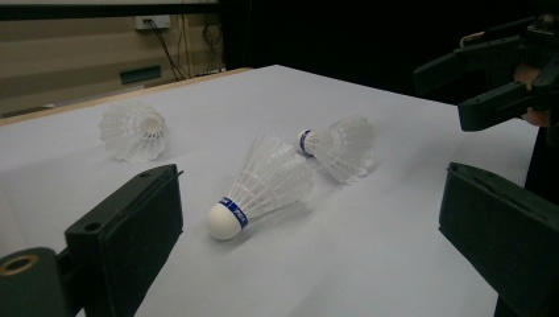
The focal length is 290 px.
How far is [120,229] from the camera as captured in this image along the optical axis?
0.06 meters

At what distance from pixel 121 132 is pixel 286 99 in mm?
256

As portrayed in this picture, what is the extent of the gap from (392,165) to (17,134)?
433 mm

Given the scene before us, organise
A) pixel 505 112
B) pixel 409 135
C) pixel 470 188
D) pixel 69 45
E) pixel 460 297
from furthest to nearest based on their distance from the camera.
pixel 69 45, pixel 409 135, pixel 505 112, pixel 460 297, pixel 470 188

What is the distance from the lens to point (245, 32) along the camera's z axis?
143.8cm

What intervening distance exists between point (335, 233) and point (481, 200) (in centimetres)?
14.9

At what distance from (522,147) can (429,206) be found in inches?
7.77

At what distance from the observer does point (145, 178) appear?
0.08 m

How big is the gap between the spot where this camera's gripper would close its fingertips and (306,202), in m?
0.14

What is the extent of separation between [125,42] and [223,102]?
3.980 ft

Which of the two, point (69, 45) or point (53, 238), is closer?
point (53, 238)

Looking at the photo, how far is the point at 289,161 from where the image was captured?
215 millimetres

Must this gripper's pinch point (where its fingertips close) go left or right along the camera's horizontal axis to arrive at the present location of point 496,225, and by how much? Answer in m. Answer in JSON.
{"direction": "right", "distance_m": 0.044}

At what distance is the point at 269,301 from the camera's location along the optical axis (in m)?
0.17

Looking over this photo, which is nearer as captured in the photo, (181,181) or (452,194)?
(452,194)

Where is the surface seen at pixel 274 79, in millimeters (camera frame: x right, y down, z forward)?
(-10, -156, 570)

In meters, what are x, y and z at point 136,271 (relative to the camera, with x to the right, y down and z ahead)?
(-0.034, 0.027, 0.067)

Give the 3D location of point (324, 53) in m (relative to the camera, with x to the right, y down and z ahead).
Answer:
(0.200, -0.467, 1.273)

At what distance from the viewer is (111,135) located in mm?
291

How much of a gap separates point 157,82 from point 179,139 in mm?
1394

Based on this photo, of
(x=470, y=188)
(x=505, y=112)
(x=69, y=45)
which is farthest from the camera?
(x=69, y=45)

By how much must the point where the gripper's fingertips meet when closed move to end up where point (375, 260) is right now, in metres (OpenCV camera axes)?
(0.055, 0.062, 0.080)

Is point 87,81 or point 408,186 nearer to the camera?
point 408,186

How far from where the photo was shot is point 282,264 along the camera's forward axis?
18.9 centimetres

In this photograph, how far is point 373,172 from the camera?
0.949ft

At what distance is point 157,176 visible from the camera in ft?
0.27

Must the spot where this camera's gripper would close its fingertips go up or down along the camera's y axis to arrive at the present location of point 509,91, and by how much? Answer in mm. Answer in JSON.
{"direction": "up", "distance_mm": 52}
